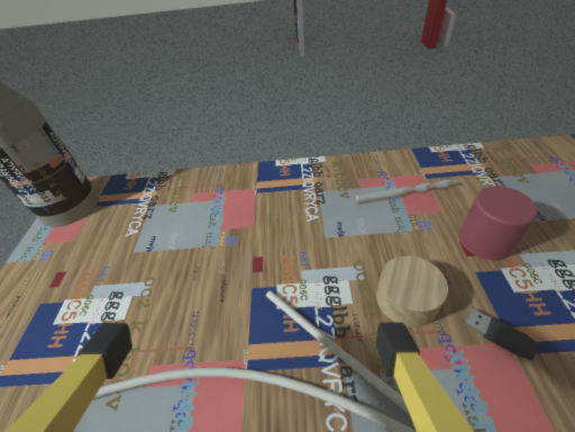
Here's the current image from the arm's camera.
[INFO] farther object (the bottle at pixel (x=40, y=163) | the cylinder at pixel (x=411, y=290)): The bottle
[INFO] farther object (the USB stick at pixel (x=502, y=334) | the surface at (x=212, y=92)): The surface at (x=212, y=92)
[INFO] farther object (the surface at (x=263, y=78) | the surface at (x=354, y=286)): The surface at (x=263, y=78)
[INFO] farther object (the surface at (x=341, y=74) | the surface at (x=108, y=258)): The surface at (x=341, y=74)
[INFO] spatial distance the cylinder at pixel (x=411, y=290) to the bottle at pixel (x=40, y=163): 0.31 m
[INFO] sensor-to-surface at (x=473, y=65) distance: 2.16 m
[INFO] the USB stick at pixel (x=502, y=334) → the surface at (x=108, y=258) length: 0.30 m
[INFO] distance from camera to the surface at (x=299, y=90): 2.13 m
